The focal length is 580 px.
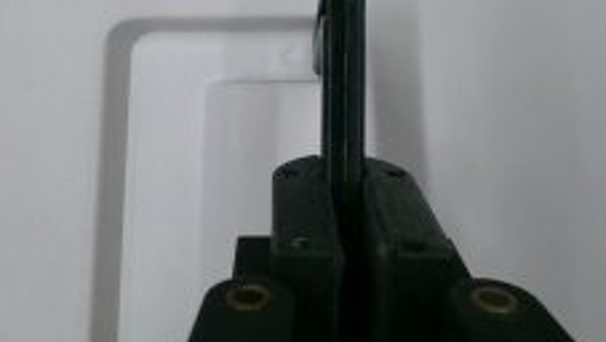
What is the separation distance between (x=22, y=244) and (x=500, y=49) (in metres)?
0.113

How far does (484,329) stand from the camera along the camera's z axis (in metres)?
0.065

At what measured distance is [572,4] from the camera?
0.127 m

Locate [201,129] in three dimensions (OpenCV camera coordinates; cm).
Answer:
(-2.4, -1.0, 13.4)

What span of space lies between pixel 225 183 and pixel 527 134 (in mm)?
65

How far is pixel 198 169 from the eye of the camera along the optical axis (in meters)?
0.132

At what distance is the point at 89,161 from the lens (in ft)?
0.424

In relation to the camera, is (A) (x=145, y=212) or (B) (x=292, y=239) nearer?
(B) (x=292, y=239)

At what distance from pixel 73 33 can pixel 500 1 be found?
0.322ft

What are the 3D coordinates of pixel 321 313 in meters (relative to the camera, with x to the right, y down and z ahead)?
(0.002, 0.018, 0.075)

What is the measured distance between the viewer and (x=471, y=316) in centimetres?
6.7

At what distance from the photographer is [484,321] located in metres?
0.066

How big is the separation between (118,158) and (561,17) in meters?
0.103

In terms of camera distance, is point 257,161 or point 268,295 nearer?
point 268,295

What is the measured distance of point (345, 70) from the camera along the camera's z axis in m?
0.091

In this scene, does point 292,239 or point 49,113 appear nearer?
point 292,239

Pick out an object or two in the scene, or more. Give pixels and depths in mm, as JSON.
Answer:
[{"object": "handle", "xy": [343, 65], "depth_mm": 91}, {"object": "lid", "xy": [519, 108], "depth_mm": 124}]

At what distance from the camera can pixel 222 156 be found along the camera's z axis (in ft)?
0.426
